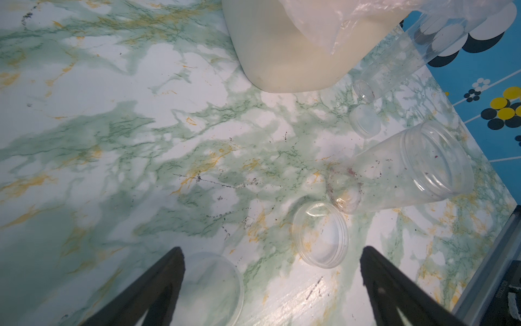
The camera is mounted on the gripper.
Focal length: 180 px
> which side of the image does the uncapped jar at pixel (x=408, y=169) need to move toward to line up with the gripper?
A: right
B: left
B
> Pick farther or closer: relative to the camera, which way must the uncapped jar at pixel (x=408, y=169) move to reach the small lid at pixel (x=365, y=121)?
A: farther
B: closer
A
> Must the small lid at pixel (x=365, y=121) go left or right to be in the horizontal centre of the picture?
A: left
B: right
A
